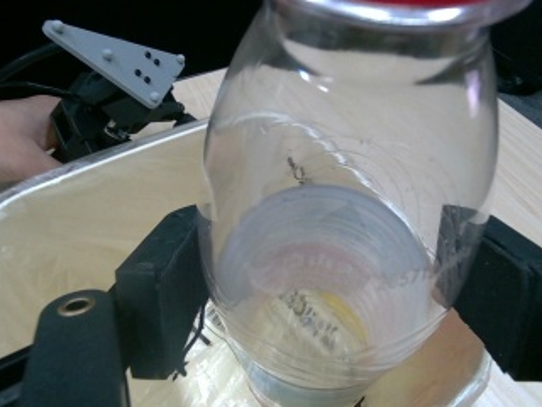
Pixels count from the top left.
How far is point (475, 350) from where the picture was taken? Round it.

12 cm

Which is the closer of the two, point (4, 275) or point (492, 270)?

point (492, 270)

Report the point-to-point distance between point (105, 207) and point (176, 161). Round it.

4 cm

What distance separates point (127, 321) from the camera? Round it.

7 cm

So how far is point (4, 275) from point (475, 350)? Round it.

18 cm

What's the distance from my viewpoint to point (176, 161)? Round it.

19 cm

